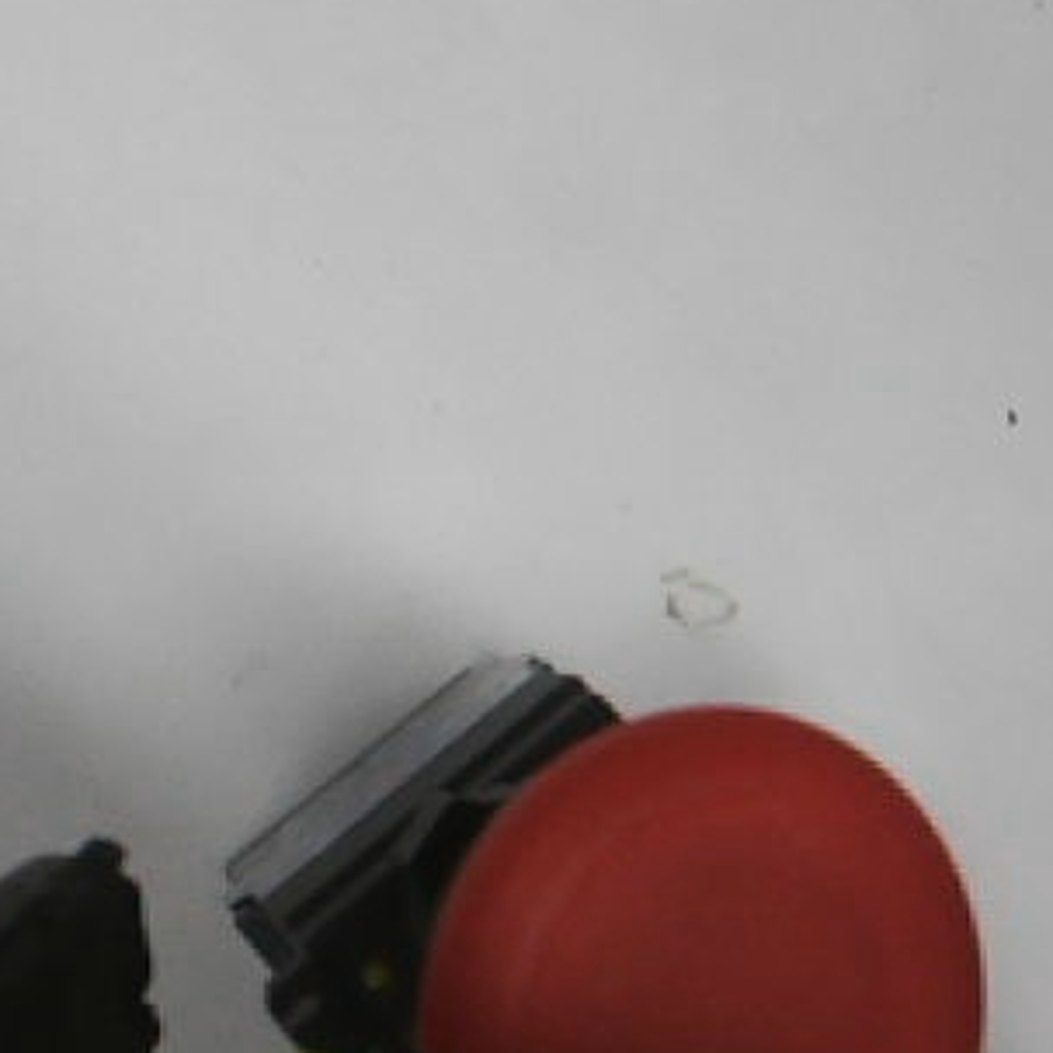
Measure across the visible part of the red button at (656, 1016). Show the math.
True size ~ 3.8 cm
Opposite edges: (422, 1016), (981, 1016)
Apparent size = 981 - 422 = 559 px
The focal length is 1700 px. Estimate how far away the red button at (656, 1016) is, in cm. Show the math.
Depth = focal length * true size / apparent size = 1700 * 3.8 / 559 = 11.6 cm
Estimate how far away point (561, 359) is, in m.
0.187
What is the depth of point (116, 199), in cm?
17.0
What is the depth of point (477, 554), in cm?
18.2
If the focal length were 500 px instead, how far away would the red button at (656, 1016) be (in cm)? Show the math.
Depth = focal length * true size / apparent size = 500 * 3.8 / 559 = 3.4 cm
